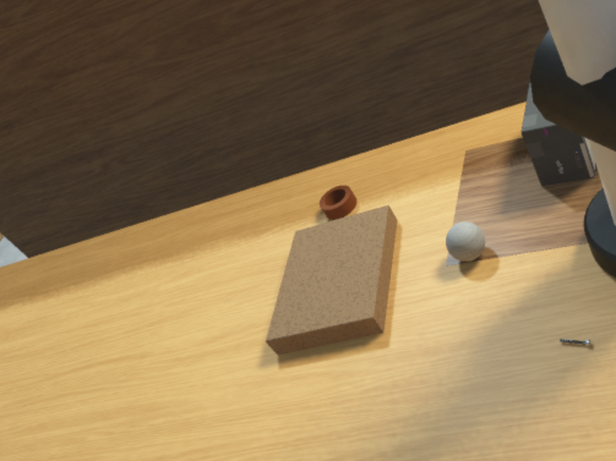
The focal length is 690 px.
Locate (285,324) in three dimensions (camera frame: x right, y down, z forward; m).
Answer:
(-0.024, 0.105, 0.777)

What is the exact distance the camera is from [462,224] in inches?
28.57

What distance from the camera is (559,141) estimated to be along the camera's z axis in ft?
2.347

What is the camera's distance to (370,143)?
129.8 centimetres

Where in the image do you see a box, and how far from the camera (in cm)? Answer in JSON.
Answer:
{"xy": [334, 283], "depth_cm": 78.5}

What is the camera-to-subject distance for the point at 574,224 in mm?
701

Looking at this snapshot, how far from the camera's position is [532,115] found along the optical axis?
73.3 cm

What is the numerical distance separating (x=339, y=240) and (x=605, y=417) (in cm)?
38.9

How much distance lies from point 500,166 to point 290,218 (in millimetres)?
305

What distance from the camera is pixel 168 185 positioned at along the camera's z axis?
4.807 ft

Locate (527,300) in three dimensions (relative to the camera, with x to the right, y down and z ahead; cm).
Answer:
(21.5, 6.9, 66.3)

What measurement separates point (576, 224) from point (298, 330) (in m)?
0.318

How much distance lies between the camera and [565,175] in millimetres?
745

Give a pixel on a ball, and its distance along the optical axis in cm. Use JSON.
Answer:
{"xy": [465, 241], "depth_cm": 71.4}

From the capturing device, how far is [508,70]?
1.140 meters
